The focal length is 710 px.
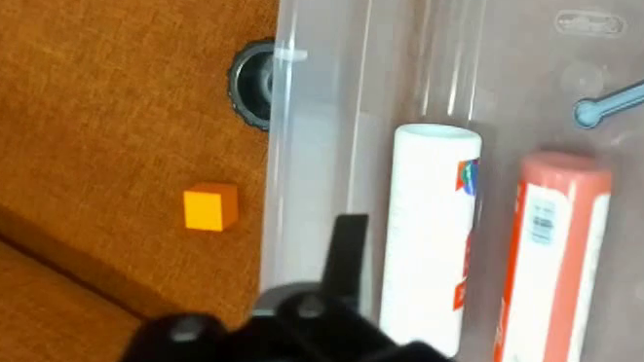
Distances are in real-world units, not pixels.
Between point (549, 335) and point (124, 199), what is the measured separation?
12.57 inches

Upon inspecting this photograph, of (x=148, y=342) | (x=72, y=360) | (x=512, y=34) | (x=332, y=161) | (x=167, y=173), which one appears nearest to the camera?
(x=148, y=342)

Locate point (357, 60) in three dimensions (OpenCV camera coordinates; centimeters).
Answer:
(2.0, -6.7, 39.6)

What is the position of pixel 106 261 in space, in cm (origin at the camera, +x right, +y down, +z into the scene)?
(-16.0, 6.0, 57.1)

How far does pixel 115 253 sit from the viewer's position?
1.857ft

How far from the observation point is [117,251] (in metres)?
0.565

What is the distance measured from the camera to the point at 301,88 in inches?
13.80

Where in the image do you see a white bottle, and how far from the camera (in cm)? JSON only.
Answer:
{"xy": [428, 243], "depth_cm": 42.8}

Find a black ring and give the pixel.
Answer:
[247,85]

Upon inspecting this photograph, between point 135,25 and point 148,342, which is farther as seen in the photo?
point 135,25

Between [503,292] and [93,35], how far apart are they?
1.111 ft

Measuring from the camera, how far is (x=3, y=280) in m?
0.533

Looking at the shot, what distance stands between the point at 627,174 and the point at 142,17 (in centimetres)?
34.5

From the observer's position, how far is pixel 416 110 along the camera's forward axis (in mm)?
458

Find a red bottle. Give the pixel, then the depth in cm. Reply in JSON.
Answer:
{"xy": [549, 274], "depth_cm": 41.6}

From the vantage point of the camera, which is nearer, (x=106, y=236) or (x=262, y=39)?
(x=262, y=39)

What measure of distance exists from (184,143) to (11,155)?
5.83 inches

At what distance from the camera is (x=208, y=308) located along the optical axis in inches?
21.46

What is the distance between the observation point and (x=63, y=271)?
1.942ft

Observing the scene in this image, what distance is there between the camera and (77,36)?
0.538 metres

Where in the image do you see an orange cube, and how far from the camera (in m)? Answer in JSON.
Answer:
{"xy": [209, 206], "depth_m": 0.497}
